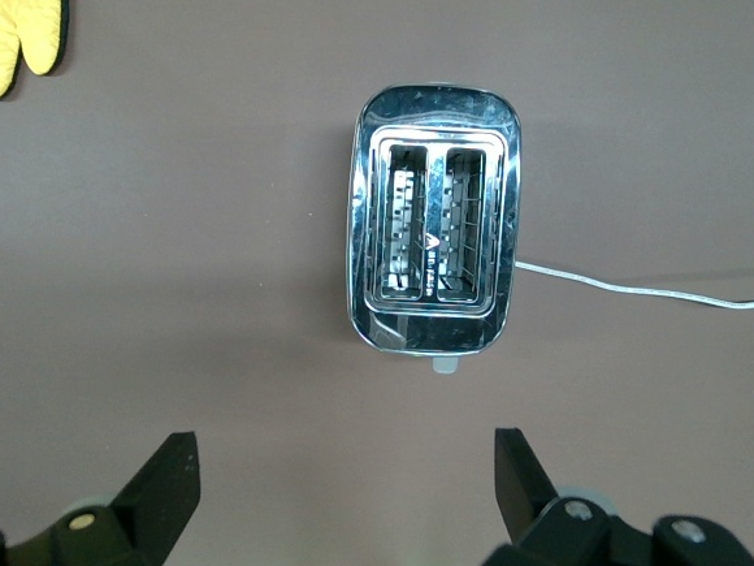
(1) In the wrist camera image, what side-to-side and up-down translation aligns the tool tip with the toaster at (434, 234)?
Solution: 64mm to the right; 44mm up.
(2) Project the fingertip-to-toaster at (434, 234) vector onto the approach axis: how long is it?
Solution: 306mm.
